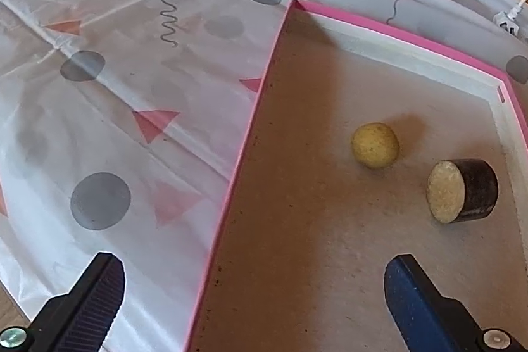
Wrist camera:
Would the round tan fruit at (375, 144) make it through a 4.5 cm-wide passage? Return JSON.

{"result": true}

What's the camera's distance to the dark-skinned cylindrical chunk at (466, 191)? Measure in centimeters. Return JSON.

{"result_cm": 17.5}

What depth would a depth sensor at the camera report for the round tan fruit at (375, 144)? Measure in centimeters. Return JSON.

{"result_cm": 20.0}

